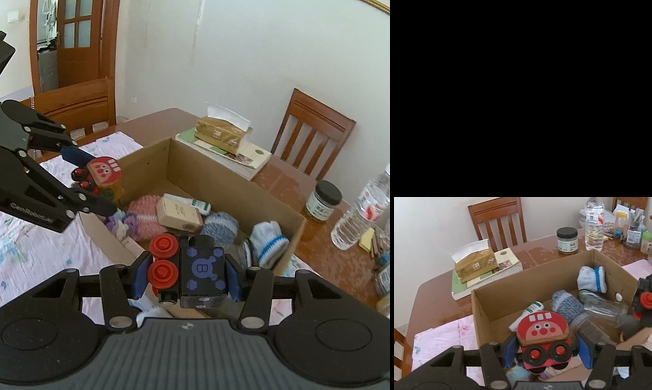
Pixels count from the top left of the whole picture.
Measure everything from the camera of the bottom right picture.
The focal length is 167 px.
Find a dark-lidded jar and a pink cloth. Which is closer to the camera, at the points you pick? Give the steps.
Dark-lidded jar: at (567, 241), depth ~ 51.8 cm
Pink cloth: at (444, 338), depth ~ 34.4 cm
Depths: 34.4 < 51.8
Answer: pink cloth
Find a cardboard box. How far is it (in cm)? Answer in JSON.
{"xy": [532, 279], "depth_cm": 34.7}
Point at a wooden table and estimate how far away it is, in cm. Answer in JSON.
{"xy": [437, 293], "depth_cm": 48.6}
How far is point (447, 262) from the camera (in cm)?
115.1
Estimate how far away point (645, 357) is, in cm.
8.0
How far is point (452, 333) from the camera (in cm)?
35.1
